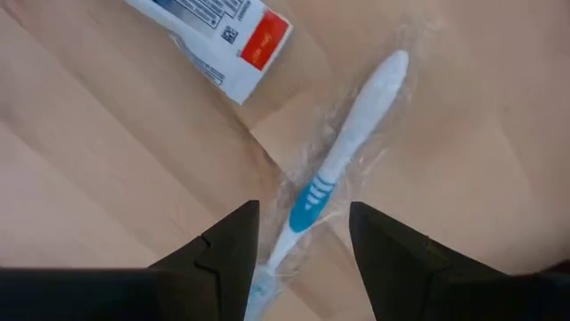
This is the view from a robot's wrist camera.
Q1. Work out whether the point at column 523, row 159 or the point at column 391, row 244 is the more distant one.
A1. the point at column 523, row 159

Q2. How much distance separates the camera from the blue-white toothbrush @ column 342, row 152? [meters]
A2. approximately 0.134 m

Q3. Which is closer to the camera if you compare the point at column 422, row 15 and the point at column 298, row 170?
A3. the point at column 422, row 15

